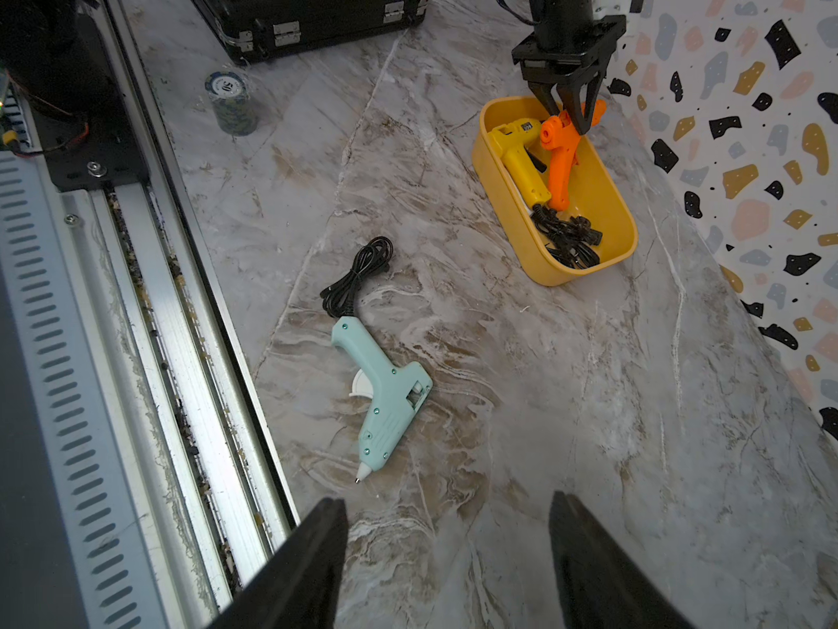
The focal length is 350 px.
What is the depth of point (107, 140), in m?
0.342
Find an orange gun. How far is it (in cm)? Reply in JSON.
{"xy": [560, 138], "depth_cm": 41.4}
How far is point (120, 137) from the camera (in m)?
0.348
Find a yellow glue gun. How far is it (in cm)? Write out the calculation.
Position in the image: (511, 136)
Endpoints: (512, 122), (537, 203)
Size in the image = sqrt((537 - 512)^2 + (203 - 122)^2) = 85 px
True size: about 11.1 cm
Distance from the camera = focal length * true size / size in the image = 350 * 11.1 / 85 = 45.7 cm
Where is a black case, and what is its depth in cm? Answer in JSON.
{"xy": [260, 29], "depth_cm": 40.2}
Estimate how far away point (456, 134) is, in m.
0.503
